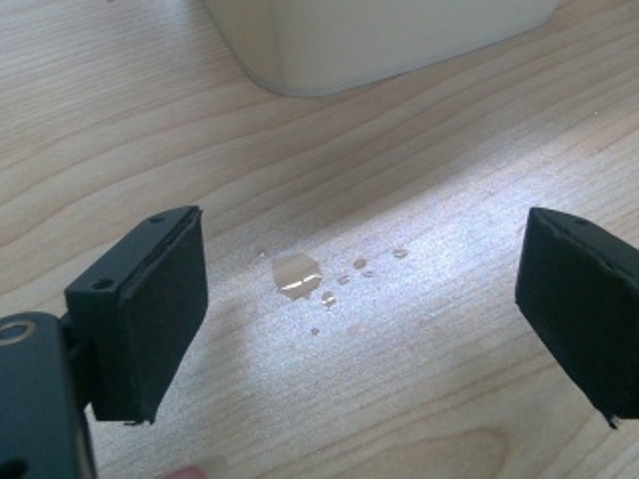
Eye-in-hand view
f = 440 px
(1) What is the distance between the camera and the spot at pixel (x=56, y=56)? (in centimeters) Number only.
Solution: 17.4
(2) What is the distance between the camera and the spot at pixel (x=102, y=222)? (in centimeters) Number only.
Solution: 13.8
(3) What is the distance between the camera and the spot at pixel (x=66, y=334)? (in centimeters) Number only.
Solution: 7.0
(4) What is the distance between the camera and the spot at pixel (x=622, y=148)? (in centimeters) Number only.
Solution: 14.8
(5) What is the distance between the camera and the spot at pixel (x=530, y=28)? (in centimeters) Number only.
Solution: 17.6
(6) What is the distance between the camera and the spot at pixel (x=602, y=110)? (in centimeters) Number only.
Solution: 15.7
